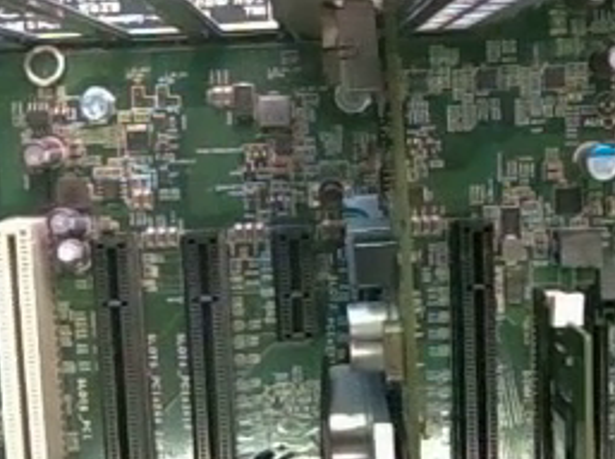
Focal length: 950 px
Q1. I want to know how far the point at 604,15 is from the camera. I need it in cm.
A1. 21.2 centimeters

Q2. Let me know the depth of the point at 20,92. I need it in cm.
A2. 21.7 centimeters

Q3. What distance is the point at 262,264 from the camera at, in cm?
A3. 22.1 centimeters

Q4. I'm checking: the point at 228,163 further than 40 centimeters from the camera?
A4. No

